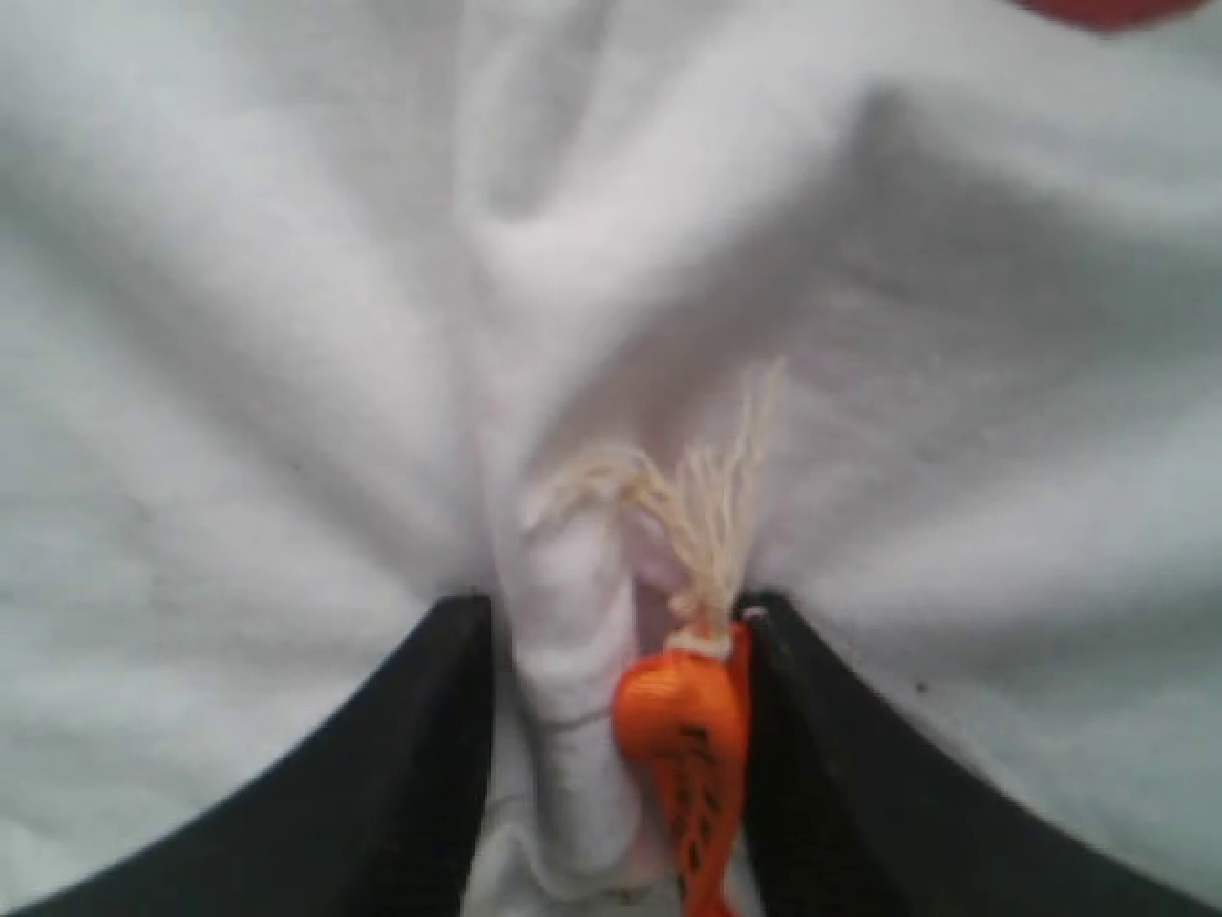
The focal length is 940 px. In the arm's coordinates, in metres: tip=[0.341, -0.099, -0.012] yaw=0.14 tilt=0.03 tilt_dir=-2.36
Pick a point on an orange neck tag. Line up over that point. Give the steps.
Orange neck tag: pixel (682, 747)
Going straight down, the gripper lands at: (620, 667)
Offset right in the image ≈ 0.006 m
Offset up in the image ≈ 0.003 m
Image right, in the arm's axes = (cos(yaw), sin(yaw)) = (cos(0.14), sin(0.14)) = (0.990, 0.140)
Image up, in the arm's axes = (-sin(yaw), cos(yaw)) = (-0.140, 0.990)
Move = offset right · image right + offset up · image up = 0.006 · (0.990, 0.140) + 0.003 · (-0.140, 0.990) = (0.006, 0.004) m
Target = tip + move = (0.341, -0.099) + (0.006, 0.004) = (0.347, -0.095) m
Length of the move = √(0.006² + 0.004²) = 0.007 m
Lined up before the move (within 0.02 m)? 0.007 < 0.02, so yes
